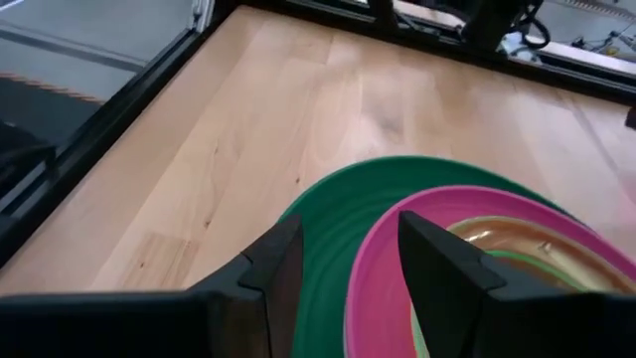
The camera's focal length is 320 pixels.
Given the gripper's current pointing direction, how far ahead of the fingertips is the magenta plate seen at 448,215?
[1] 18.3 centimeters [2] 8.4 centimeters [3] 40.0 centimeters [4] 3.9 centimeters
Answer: [2]
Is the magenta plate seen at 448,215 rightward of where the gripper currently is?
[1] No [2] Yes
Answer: [2]
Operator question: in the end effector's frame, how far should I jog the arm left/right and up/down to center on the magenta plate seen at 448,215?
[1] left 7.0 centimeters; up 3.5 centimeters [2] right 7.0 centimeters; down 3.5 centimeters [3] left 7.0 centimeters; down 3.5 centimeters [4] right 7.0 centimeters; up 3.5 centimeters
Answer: [2]
